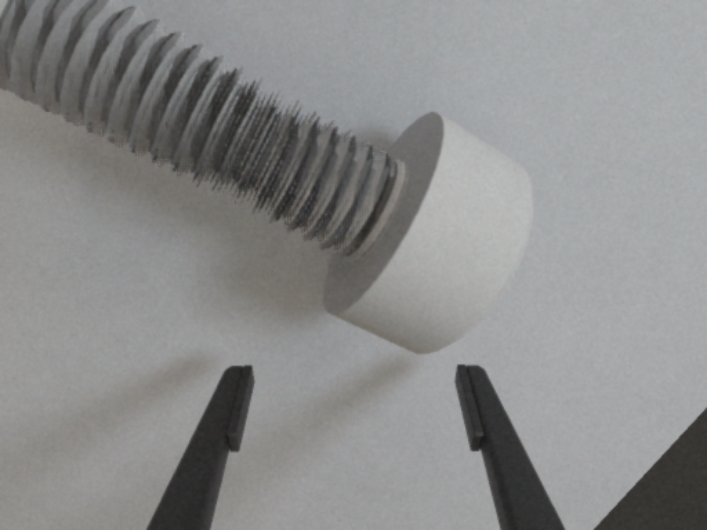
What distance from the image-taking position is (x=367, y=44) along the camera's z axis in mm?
89

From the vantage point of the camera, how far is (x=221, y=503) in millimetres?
160

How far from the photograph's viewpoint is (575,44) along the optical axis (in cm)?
8.9

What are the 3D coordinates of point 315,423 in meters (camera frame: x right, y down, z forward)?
(-0.011, 0.045, 0.141)

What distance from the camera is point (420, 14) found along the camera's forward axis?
0.282ft

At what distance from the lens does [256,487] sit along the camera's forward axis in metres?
0.156

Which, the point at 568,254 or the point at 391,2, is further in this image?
the point at 568,254

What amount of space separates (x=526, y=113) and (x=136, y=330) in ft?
0.334

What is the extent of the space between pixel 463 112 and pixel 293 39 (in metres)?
0.034

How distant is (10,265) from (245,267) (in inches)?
2.10

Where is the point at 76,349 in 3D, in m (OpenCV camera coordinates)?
(-0.070, 0.022, 0.126)

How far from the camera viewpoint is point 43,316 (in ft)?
0.396

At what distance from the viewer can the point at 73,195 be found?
104 mm

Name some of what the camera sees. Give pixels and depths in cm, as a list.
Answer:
- bolt (398, 225): 7.2 cm

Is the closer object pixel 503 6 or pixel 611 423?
pixel 503 6

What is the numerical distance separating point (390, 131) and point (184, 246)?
5.2 cm

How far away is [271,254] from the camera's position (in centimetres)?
11.1
